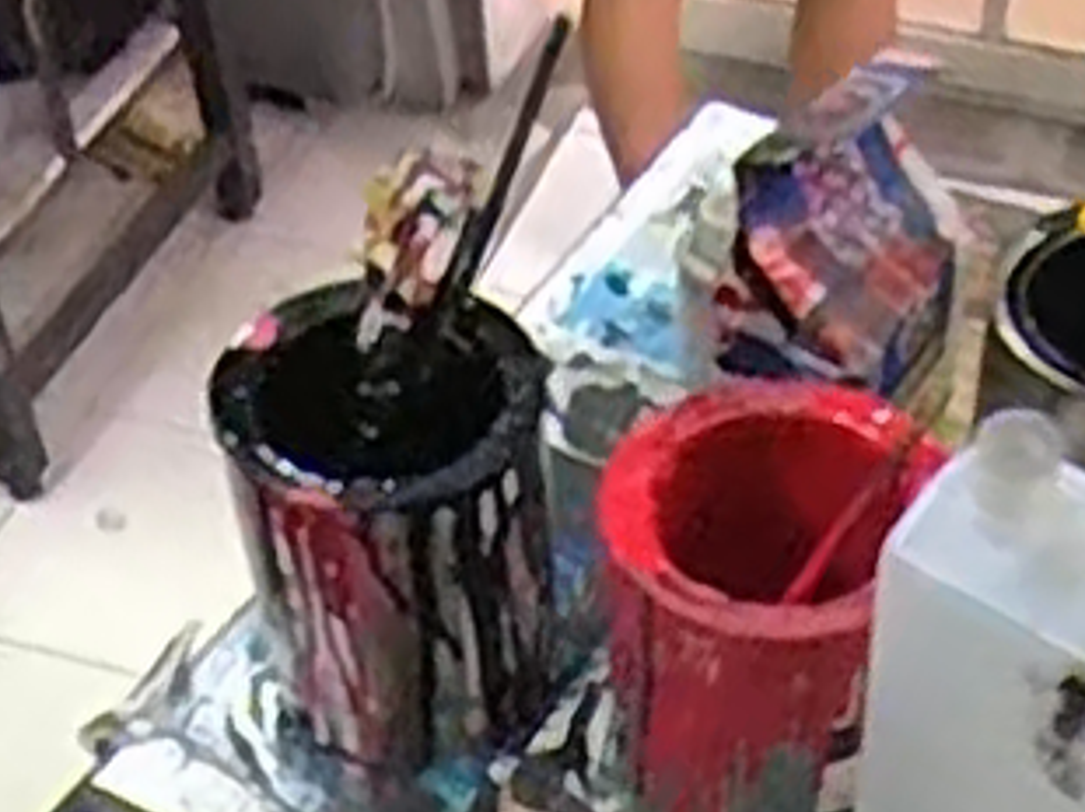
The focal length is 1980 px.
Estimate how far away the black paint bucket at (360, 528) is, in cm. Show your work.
Opposite edges: (360, 278), (360, 768)
Real span ≈ 17.4 cm
Span in the image = 768 - 278 = 490 px
Distance from the camera = focal length × real span / span in the image = 1980 × 17.4 / 490 = 70.3 cm
